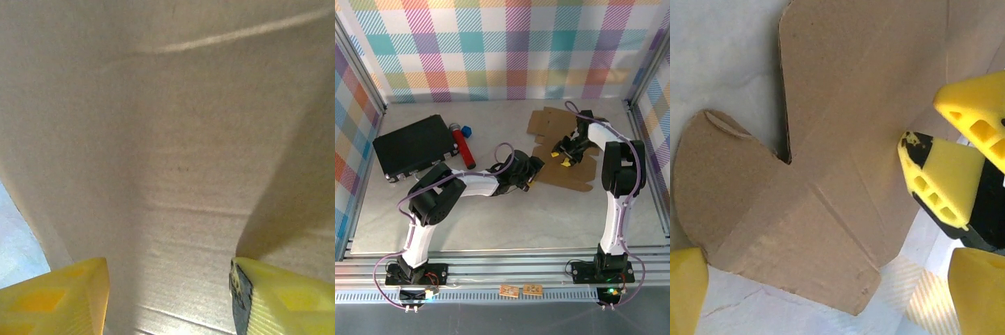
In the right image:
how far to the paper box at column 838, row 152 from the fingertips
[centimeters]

6.1

